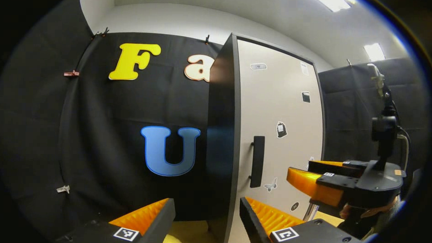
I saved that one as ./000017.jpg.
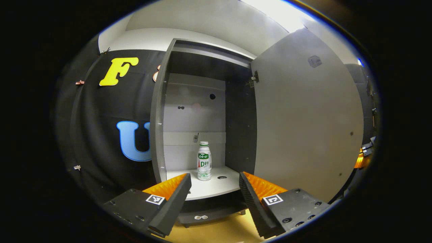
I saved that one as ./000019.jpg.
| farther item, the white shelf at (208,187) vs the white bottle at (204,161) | the white bottle |
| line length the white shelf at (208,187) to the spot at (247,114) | 39 cm |
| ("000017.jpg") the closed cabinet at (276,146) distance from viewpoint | 38 cm |
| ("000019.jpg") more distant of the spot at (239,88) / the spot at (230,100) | the spot at (230,100) |
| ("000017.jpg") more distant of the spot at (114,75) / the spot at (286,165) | the spot at (114,75) |
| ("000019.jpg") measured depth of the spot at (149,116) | 62 cm |
